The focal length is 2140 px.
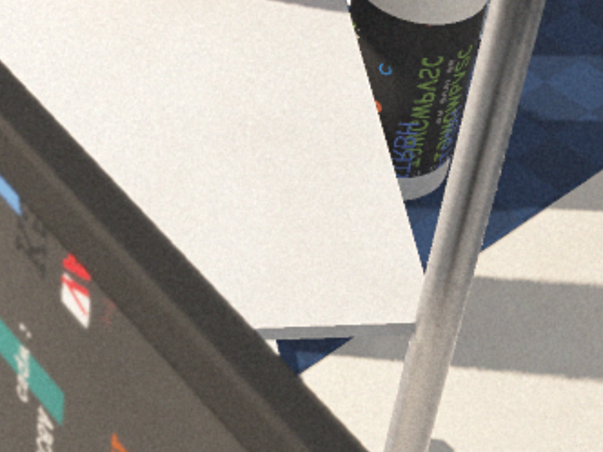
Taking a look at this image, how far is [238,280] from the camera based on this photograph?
0.694 m

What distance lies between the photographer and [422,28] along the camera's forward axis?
96.7cm

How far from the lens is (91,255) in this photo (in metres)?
0.292

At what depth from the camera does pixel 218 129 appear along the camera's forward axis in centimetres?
74.5

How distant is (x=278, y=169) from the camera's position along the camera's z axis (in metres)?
0.734
